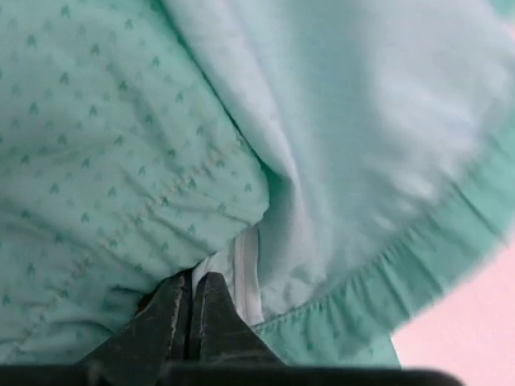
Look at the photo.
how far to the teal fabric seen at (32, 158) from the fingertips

2.3 in

